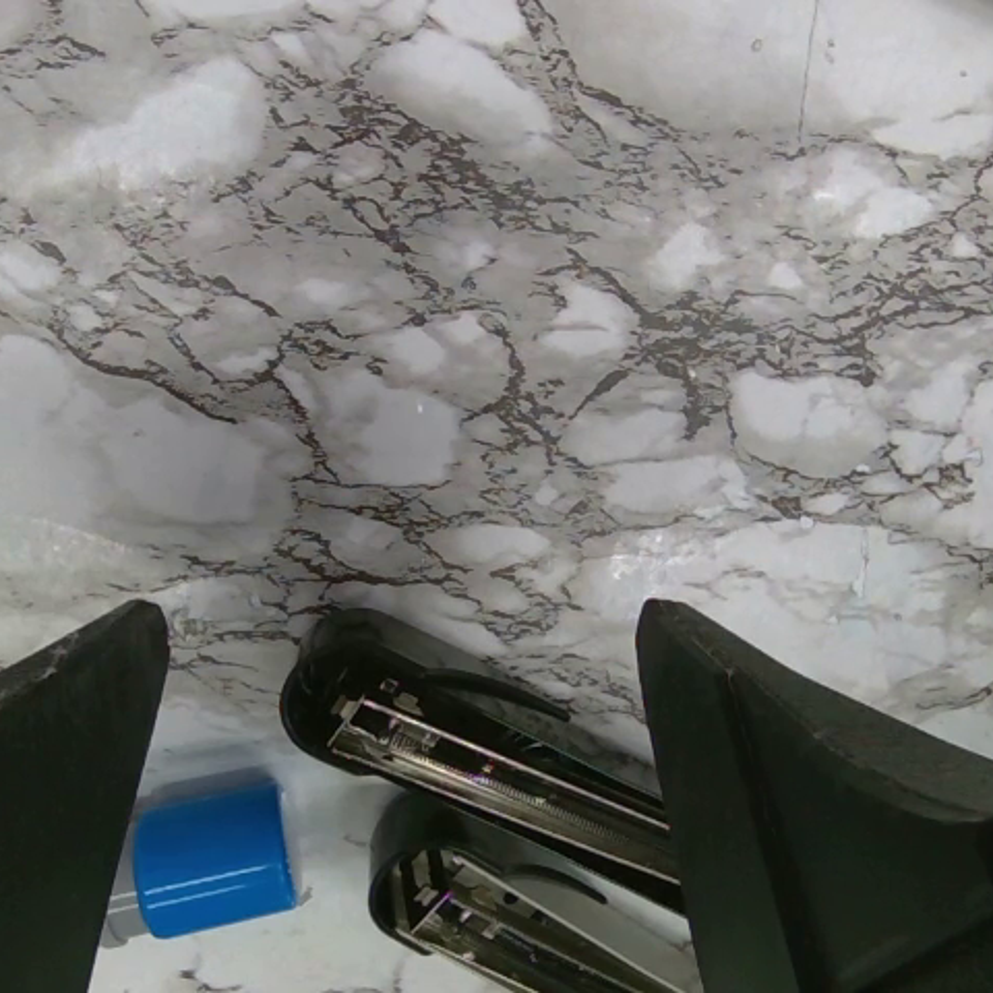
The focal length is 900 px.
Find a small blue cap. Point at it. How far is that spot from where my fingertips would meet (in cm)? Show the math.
Where the fingertips would meet: pixel (405, 620), depth ≈ 14.9 cm
Small blue cap: pixel (212, 849), depth ≈ 18.7 cm
Forward = object depth − fingertip depth = 18.7 − 14.9 = 3.8 cm
Right of the fingertips ≈ -4.2 cm
Down from the fingertips ≈ 5.3 cm
Total distance = √(forward² + right² + down²) = √(3.8² + (-4.2)² + 5.3²) = 7.8 cm
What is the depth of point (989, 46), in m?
0.181
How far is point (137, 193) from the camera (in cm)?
16.6
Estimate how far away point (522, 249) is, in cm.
17.9
